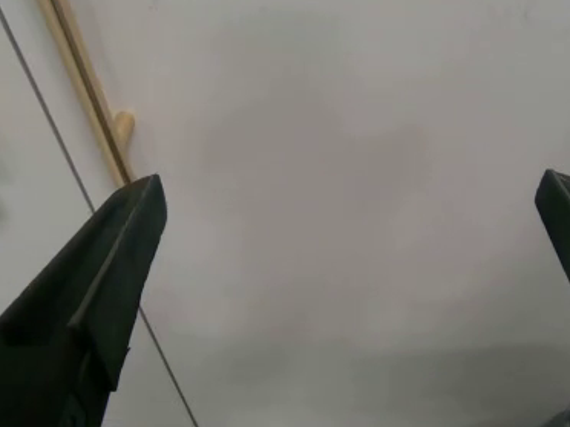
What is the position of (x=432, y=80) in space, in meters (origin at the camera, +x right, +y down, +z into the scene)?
(0.074, -0.066, 0.241)

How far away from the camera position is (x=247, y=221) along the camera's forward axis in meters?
0.31

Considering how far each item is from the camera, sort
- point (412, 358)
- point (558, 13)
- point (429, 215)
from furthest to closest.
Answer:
point (412, 358), point (429, 215), point (558, 13)

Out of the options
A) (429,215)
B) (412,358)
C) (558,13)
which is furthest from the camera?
(412,358)

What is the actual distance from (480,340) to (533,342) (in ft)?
0.17

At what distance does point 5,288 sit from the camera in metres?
0.35

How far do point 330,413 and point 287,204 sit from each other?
0.33 metres

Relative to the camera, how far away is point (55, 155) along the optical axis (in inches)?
10.70

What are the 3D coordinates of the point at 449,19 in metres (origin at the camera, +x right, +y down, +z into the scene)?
(0.075, -0.088, 0.219)

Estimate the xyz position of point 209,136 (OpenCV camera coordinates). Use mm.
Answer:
(-39, -40, 264)

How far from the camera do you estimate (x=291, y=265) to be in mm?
344

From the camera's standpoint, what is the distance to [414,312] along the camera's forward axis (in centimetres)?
39.2

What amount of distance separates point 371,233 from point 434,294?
93mm

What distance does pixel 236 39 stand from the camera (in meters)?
0.23

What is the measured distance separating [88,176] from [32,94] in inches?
2.11

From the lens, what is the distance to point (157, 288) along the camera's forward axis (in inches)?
14.23

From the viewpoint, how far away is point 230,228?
316mm

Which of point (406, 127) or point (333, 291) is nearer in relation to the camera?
point (406, 127)

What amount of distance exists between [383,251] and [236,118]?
5.58 inches

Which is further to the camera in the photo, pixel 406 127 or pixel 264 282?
pixel 264 282

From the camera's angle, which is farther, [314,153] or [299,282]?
[299,282]

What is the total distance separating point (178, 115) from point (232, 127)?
0.03 metres

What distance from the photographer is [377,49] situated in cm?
22.9
